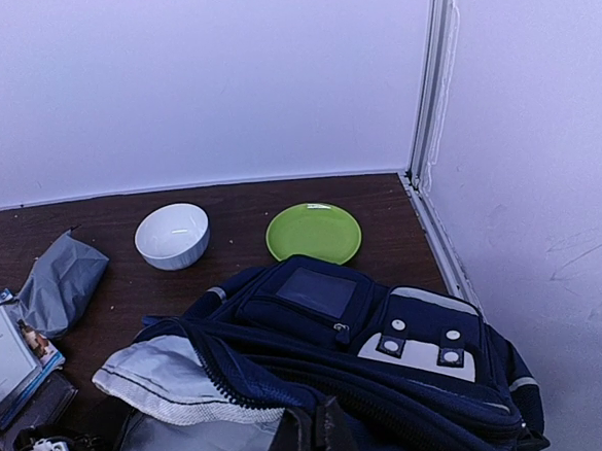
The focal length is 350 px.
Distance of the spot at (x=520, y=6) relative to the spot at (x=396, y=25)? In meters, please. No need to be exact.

0.25 meters.

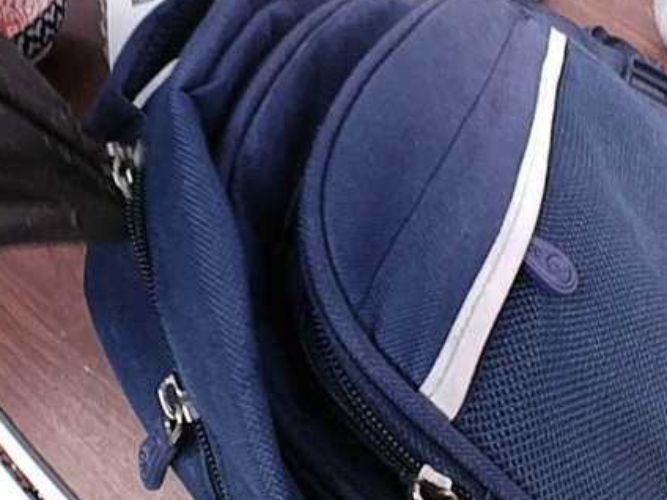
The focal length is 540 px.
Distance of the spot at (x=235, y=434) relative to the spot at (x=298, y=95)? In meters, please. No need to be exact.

0.09 meters.

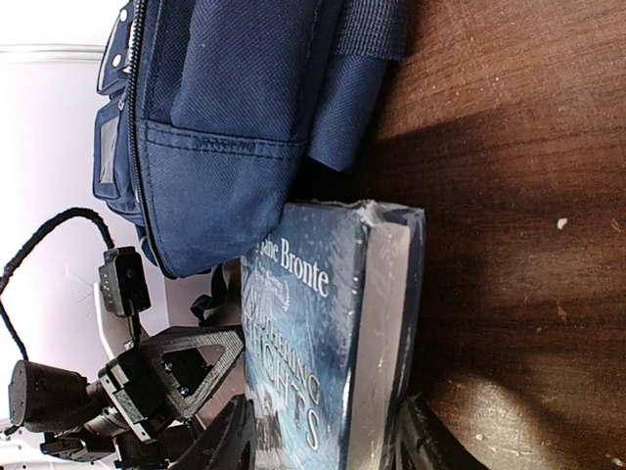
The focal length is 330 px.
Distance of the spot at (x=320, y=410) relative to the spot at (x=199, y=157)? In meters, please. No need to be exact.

0.10 meters.

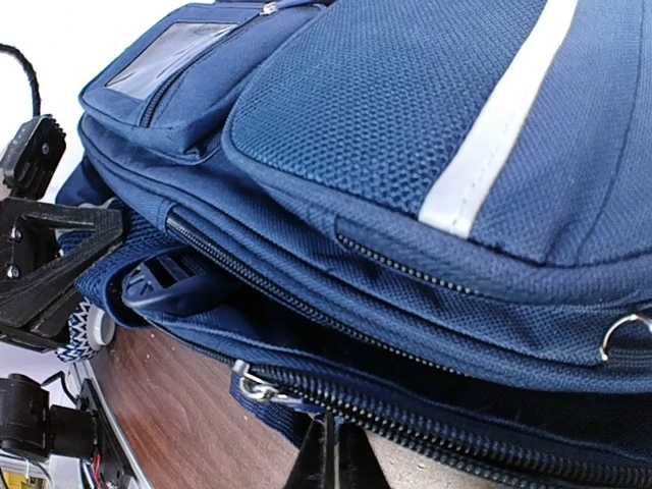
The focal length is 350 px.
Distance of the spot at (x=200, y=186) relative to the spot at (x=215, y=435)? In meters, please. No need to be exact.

0.20 meters.

